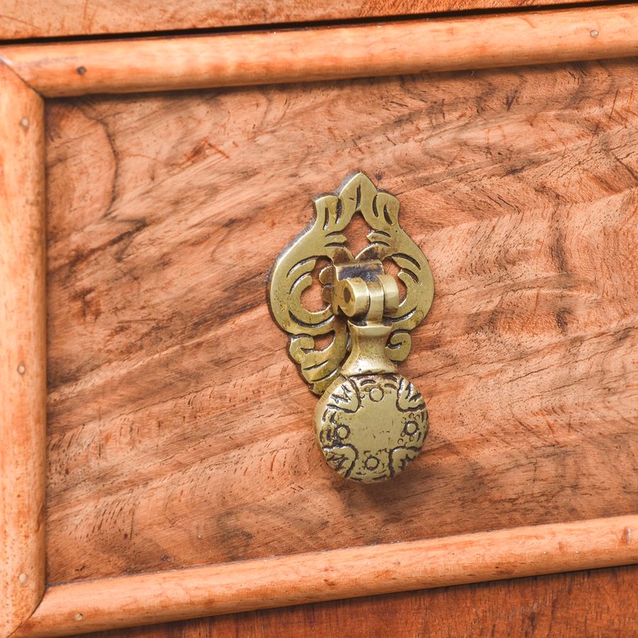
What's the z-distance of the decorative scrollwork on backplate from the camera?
36.6 cm

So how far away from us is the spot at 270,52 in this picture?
34.5 cm

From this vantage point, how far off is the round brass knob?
36.1 cm

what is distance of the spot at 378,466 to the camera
36.3 cm

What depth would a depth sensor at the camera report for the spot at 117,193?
34.8 cm

